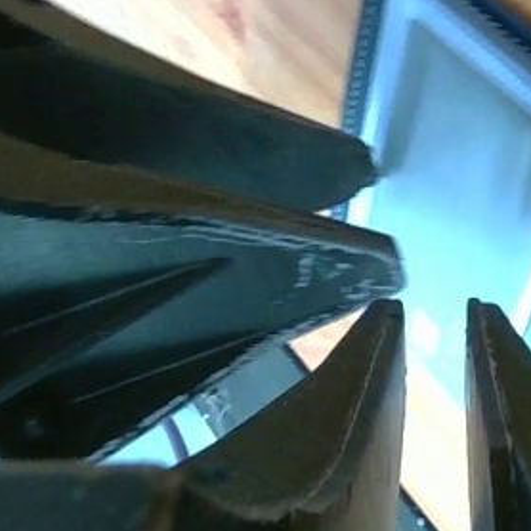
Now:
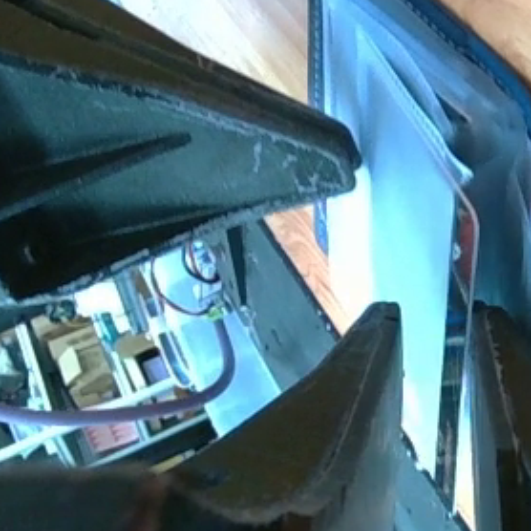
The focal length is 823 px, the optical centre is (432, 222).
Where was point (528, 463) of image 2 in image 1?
on the gripper
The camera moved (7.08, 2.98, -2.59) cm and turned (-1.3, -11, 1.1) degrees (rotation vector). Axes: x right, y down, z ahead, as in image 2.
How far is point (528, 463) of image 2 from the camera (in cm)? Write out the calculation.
Match in image 1: it moves with the camera, so can't triangulate
Depth ~ 7.6 cm
